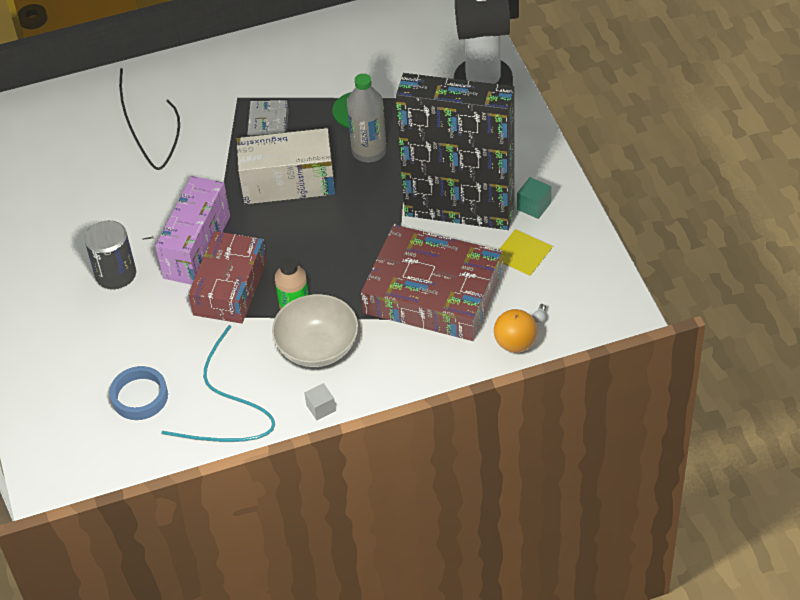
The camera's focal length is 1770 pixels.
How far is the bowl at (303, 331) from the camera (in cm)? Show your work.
Real size ≈ 14.5 cm
Edges: (272, 331), (357, 331)
Size in the image = 357 - 272 = 85 px
Depth = focal length × real size / size in the image = 1770 × 14.5 / 85 = 301.9 cm
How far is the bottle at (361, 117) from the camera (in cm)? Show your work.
Real size ≈ 6.4 cm
Edges: (348, 119), (383, 116)
Size in the image = √((383 - 348)² + (119 - 116)²) = 35 px
Depth = focal length × real size / size in the image = 1770 × 6.4 / 35 = 323.7 cm
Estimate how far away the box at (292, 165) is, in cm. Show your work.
Real size ≈ 16.5 cm
Edges: (239, 171), (331, 161)
Size in the image = √((331 - 239)² + (171 - 161)²) = 93 px
Depth = focal length × real size / size in the image = 1770 × 16.5 / 93 = 314.0 cm
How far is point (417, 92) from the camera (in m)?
2.972
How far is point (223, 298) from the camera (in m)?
3.030
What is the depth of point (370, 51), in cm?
348.8
